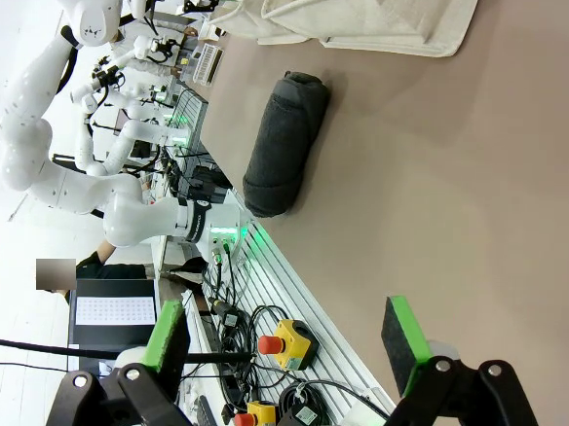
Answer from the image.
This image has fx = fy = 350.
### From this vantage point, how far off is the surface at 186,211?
~98.3 centimeters

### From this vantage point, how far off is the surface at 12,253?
~305.6 centimeters

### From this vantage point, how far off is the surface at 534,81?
~22.1 centimeters

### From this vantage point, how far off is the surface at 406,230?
~32.8 centimeters

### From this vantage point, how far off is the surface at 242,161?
~74.3 centimeters

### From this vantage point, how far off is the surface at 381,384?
~31.5 centimeters

